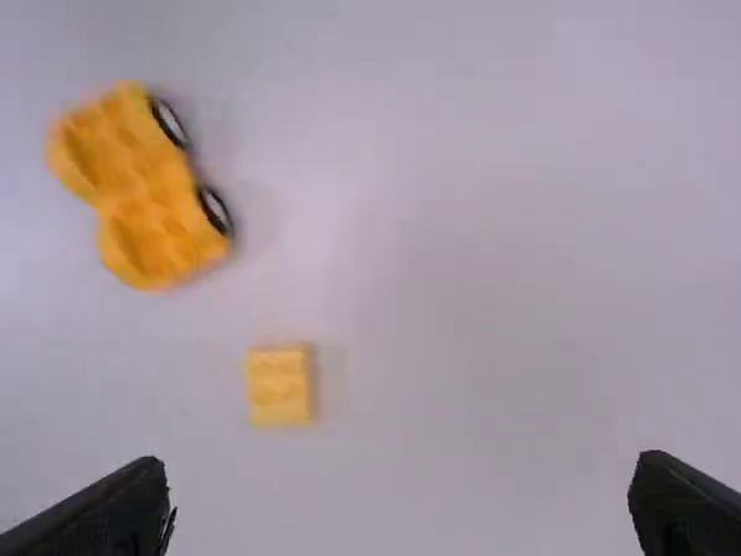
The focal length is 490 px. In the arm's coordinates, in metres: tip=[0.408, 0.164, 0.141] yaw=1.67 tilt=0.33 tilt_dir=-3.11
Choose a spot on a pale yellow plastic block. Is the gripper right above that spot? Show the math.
Pale yellow plastic block: pixel (279, 371)
Where the gripper would land: (394, 325)
Offset right in the image ~ -0.061 m
Offset up in the image ~ -0.021 m
Image right, in the arm's axes = (cos(yaw), sin(yaw)) = (cos(1.67), sin(1.67)) = (-0.099, 0.995)
Image up, in the arm's axes = (-sin(yaw), cos(yaw)) = (-0.995, -0.099)
Move = offset right * image right + offset up * image up = -0.061 * (-0.099, 0.995) + (-0.021) * (-0.995, -0.099) = (0.027, -0.059) m
New position = tip + move = (0.408, 0.164) + (0.027, -0.059) = (0.435, 0.105) m
Length of the move = sqrt(0.027**2 + (-0.059)**2) = 0.065 m
Lined up (within 0.02 m)? 0.065 >= 0.02, so no
